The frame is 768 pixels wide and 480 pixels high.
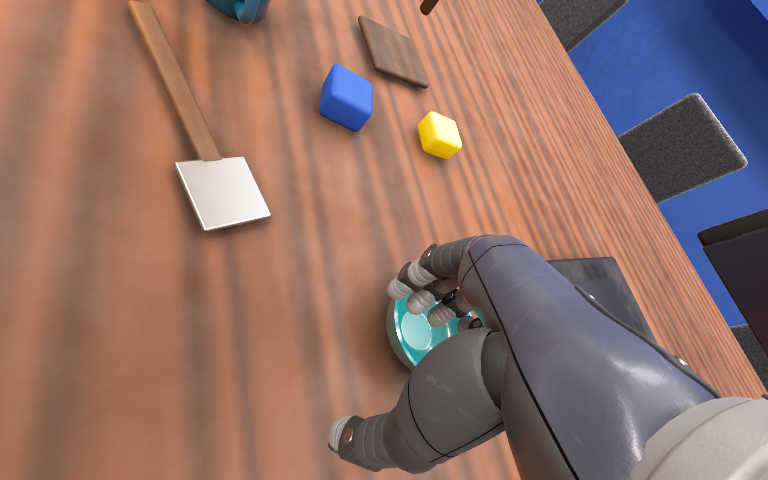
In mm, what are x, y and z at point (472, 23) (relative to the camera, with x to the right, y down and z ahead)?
(210, -513, 770)

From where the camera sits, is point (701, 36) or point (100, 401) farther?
point (701, 36)

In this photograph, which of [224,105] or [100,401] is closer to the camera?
[100,401]

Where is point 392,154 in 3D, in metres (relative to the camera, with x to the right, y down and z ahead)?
(0.010, -0.103, 0.392)

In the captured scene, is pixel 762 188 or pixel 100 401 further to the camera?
pixel 762 188

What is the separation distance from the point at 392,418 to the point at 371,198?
0.822 ft

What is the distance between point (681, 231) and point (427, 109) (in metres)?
3.25

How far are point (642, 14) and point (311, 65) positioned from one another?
3844 mm

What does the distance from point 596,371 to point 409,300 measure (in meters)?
0.15

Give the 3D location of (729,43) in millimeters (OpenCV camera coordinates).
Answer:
(2595, -1476, 2440)

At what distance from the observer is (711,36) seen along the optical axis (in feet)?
8.25

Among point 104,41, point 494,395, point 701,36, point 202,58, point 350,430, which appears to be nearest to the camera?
point 494,395

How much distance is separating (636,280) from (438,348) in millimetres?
774

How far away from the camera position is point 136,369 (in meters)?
0.18

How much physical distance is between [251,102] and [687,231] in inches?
137.85

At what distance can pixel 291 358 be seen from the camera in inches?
9.08

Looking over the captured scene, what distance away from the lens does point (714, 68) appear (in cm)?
250.5

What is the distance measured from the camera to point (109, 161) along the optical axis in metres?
0.22

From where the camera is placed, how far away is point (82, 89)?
8.90 inches

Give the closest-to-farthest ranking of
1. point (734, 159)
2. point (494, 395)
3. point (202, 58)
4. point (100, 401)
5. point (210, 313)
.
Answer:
point (494, 395), point (100, 401), point (210, 313), point (202, 58), point (734, 159)

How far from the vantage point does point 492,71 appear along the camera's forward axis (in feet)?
2.33

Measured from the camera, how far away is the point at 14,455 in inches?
5.78

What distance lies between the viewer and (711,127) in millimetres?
1552
